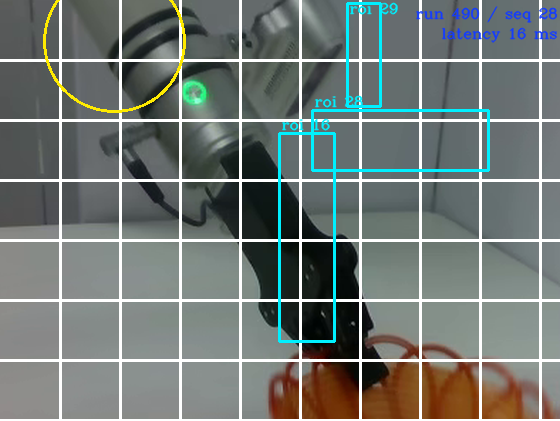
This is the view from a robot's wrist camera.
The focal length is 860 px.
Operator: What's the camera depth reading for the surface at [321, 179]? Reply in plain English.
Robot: The surface at [321, 179] sits about 958 mm away.
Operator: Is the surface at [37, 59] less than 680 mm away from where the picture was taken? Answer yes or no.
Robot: No
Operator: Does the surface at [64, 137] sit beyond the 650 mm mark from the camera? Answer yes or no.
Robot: Yes
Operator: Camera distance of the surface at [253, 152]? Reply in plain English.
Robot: The camera is 439 mm from the surface at [253, 152].
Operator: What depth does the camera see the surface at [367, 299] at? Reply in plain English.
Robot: 716 mm, roughly.
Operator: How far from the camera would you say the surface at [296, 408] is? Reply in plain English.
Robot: Close to 427 mm.
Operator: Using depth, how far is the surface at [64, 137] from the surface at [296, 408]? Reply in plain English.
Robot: Estimated: 910 mm.
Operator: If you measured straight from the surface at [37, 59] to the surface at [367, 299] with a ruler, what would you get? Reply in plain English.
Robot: About 700 mm, straight-line.
